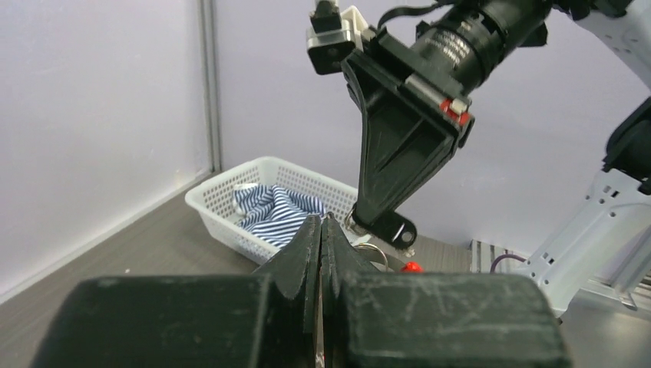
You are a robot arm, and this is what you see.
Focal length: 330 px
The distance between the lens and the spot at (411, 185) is 22.7 cm.
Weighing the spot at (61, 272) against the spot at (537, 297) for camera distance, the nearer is the spot at (537, 297).
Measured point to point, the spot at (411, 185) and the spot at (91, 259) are 64.4 cm apart.
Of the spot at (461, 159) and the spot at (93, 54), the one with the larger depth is the spot at (461, 159).
